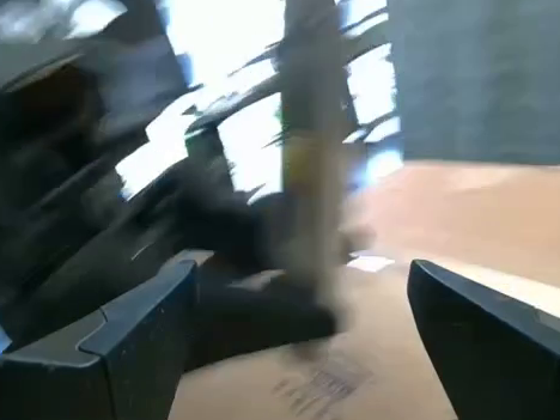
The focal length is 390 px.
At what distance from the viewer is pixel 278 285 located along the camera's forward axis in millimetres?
123

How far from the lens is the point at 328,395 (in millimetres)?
171

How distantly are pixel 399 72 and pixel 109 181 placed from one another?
1703mm

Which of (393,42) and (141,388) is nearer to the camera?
(141,388)

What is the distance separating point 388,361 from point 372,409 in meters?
0.02

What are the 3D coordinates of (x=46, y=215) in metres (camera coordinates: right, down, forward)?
(-0.080, 0.002, 0.129)

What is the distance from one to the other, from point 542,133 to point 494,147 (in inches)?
6.74

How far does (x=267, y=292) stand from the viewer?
10.8 cm

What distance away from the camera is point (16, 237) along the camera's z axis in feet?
0.40

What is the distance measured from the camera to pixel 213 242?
0.15 meters

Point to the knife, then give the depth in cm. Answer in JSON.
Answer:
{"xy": [314, 176], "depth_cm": 11.7}

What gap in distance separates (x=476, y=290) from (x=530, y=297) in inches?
4.90

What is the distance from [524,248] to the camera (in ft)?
0.70

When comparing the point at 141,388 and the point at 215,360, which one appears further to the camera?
the point at 215,360

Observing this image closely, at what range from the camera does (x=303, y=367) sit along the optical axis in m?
0.19

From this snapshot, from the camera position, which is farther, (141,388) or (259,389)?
(259,389)

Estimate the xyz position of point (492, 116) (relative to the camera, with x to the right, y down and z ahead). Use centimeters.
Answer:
(78.6, -34.6, 144.7)

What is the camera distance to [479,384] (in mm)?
78
